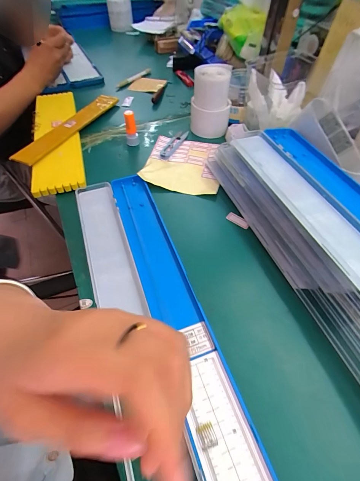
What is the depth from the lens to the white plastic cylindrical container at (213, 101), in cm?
56.0
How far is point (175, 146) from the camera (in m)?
0.547
